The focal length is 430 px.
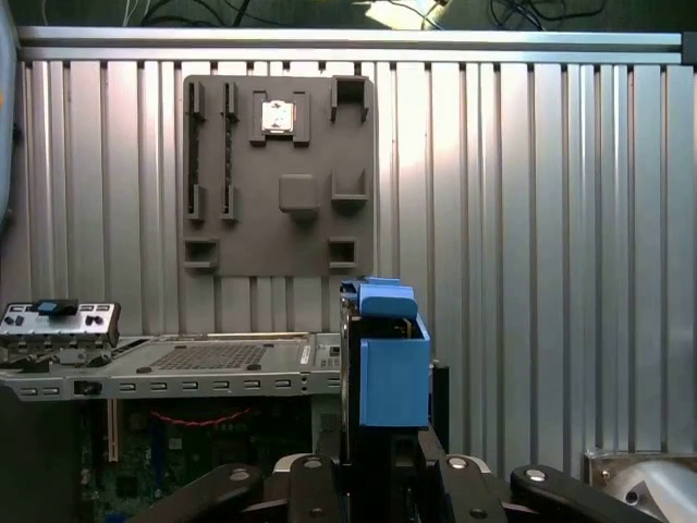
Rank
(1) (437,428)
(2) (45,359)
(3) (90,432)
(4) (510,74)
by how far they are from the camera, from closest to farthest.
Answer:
(1) (437,428) → (2) (45,359) → (3) (90,432) → (4) (510,74)

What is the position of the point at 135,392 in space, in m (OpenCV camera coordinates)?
(-0.151, 0.089, 0.303)

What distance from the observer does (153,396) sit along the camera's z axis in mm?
304

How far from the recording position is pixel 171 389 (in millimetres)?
304

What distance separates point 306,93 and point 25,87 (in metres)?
0.31

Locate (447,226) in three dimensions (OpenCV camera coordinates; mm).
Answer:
(112, -47, 489)

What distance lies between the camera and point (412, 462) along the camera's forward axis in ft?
0.40

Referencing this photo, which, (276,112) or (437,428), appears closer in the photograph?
(437,428)

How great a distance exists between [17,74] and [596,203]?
0.66 metres

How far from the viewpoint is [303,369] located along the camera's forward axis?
1.033ft

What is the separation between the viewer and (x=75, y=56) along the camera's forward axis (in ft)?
1.53

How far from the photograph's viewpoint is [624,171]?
0.50m

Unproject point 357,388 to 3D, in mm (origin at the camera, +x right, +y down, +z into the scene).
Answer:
(3, 35, 124)

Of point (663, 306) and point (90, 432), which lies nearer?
point (90, 432)

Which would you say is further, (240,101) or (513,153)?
(513,153)

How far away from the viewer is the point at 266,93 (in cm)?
46.2

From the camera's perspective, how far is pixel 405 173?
486mm

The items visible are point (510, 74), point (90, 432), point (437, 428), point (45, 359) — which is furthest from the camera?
point (510, 74)

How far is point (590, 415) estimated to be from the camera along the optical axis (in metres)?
0.50

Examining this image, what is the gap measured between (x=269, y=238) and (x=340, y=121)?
150 millimetres

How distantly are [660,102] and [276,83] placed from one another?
1.466 feet

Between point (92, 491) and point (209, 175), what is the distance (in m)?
0.36

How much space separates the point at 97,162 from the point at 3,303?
0.601 ft
